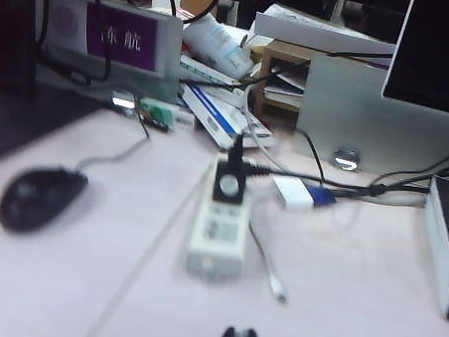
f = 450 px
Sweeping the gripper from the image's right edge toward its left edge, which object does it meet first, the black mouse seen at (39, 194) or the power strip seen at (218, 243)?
The power strip.
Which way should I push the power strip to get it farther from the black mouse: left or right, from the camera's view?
Right.
